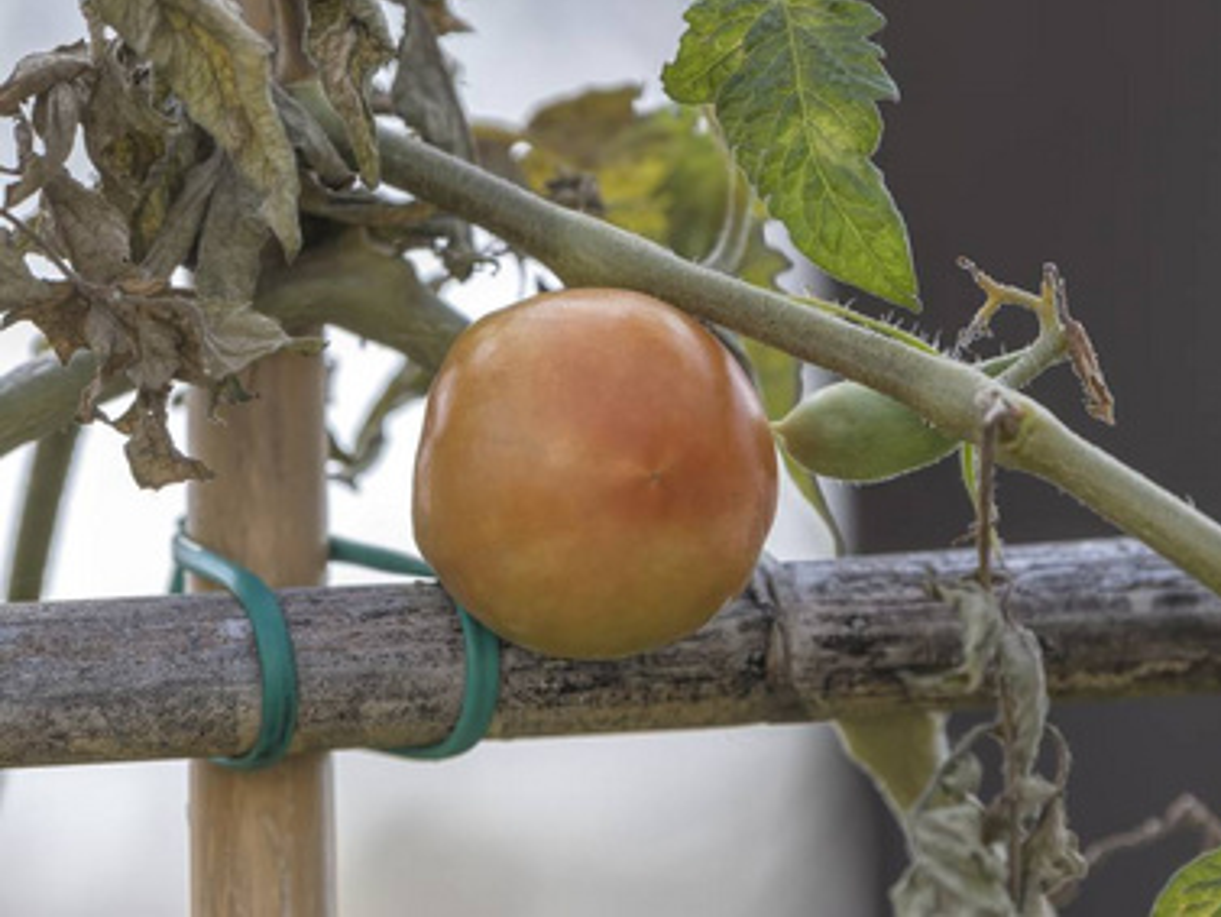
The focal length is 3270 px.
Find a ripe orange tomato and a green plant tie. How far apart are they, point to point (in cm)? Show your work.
Ripe orange tomato: pixel (594, 474), depth ~ 55.1 cm
Green plant tie: pixel (286, 649), depth ~ 57.5 cm
Difference in the image plane ~ 6.3 cm
Depth difference = 57.5 - 55.1 = 2.4 cm
Total distance = sqrt(difference in the image plane**2 + depth difference**2) = sqrt(6.3**2 + 2.4**2) = 6.7 cm
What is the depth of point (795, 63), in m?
0.570
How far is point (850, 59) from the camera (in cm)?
56.9
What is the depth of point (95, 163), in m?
0.571
